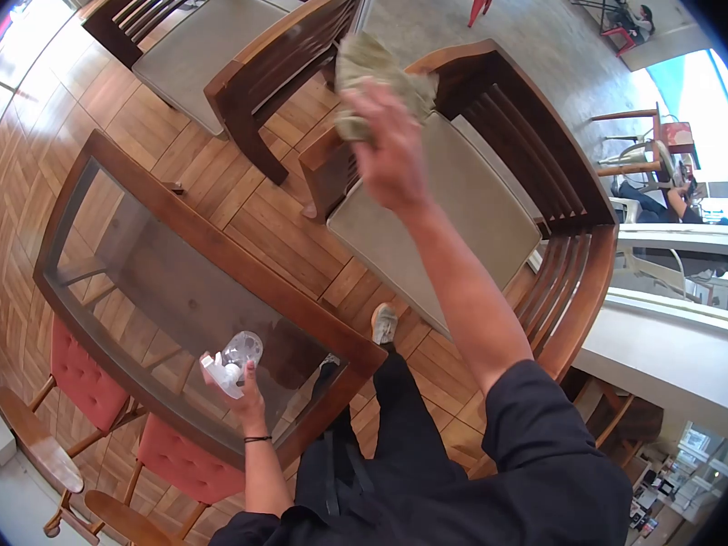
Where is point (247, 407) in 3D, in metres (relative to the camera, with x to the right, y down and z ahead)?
(-0.203, 0.236, 0.422)

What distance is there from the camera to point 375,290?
3.836 feet

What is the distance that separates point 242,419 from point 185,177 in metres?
1.03

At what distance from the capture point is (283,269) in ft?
3.62

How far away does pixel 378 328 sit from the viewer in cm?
112.1

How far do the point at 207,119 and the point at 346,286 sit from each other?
0.83 meters

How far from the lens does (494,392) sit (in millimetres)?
272

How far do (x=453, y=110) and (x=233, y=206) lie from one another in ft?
2.93

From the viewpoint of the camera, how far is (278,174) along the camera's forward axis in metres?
1.02

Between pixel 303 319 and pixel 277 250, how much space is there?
57.6 centimetres

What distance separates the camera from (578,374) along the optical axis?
1204 mm

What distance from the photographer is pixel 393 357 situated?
102.9 cm

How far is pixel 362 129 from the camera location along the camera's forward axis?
0.27 meters

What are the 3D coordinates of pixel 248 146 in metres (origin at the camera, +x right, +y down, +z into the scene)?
(-0.332, -0.370, 0.710)

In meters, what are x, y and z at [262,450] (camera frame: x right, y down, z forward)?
(-0.170, 0.305, 0.390)

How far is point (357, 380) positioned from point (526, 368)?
437 millimetres

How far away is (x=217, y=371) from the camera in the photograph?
15.12 inches
